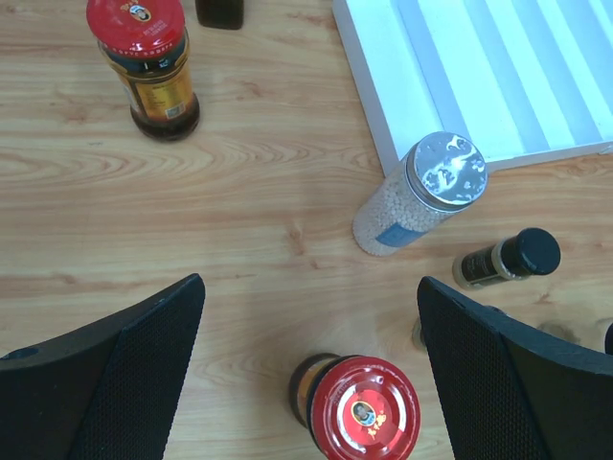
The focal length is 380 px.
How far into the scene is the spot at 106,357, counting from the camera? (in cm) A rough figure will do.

8cm

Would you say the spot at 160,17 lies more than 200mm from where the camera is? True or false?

true

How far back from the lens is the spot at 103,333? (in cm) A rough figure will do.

9cm

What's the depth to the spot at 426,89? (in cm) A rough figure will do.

46cm

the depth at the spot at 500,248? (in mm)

330mm

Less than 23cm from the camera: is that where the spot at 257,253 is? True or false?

false

